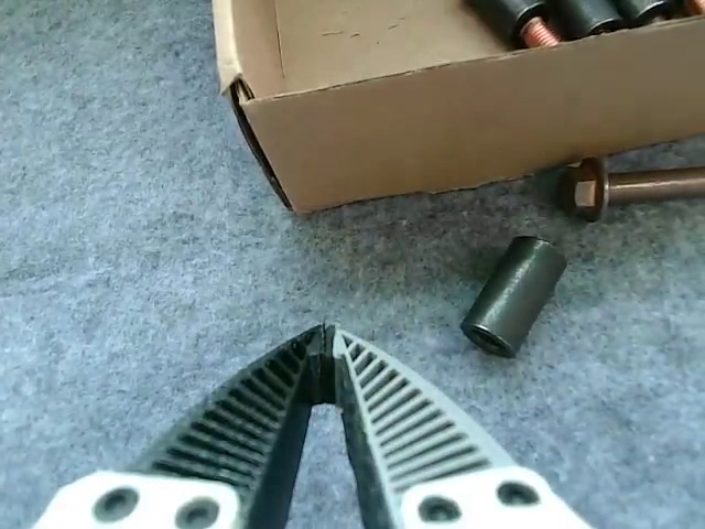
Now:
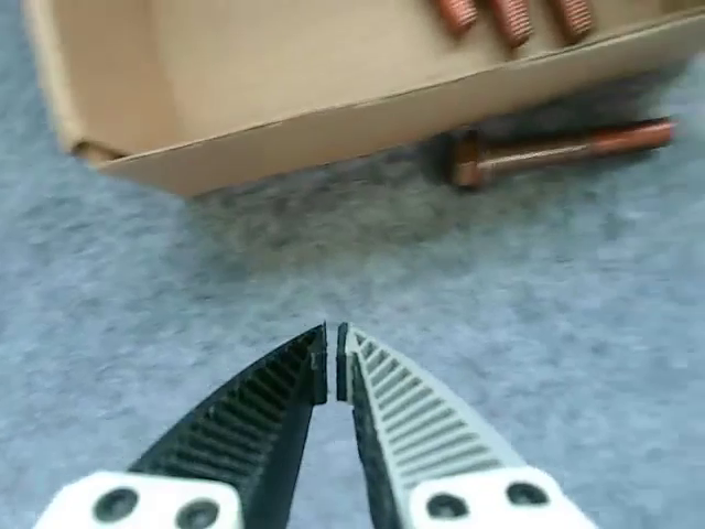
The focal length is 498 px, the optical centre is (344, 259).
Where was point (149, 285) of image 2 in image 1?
[248, 296]
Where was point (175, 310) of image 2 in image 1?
[270, 322]
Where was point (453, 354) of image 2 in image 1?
[583, 399]
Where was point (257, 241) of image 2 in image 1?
[363, 260]
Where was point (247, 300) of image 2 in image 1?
[346, 318]
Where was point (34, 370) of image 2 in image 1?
[112, 375]
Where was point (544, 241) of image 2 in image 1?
[678, 277]
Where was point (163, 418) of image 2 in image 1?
hidden
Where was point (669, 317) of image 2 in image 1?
out of view
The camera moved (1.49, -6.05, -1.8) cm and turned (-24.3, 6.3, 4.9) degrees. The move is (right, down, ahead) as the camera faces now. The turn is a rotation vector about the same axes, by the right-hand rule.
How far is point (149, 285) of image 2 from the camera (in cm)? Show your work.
In image 1: (248, 296)
Lens distortion: small
With the camera's turn undone = (248, 296) rotated by (24.3, -6.3, -4.9) degrees = (176, 87)
Disparity in y = 87 - 285 = -198 px
Pixels from centre = 87 - 259 = -172 px
Depth = (focal length × move down - pixels from centre × move ahead) / disparity = (498 × (-6.05) - (-172) × (-1.8)) / (-198) = (-3012.9 - 309.6) / (-198) = -3322.5 / (-198) = 16.8 cm
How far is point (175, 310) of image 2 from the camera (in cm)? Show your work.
In image 1: (270, 322)
Lens distortion: small
With the camera's turn undone = (270, 322) rotated by (24.3, -6.3, -4.9) degrees = (205, 114)
Disparity in y = 114 - 310 = -196 px
Pixels from centre = 114 - 259 = -145 px
Depth = (focal length × move down - pixels from centre × move ahead) / disparity = (498 × (-6.05) - (-145) × (-1.8)) / (-196) = (-3012.9 - 261) / (-196) = -3273.9 / (-196) = 16.7 cm
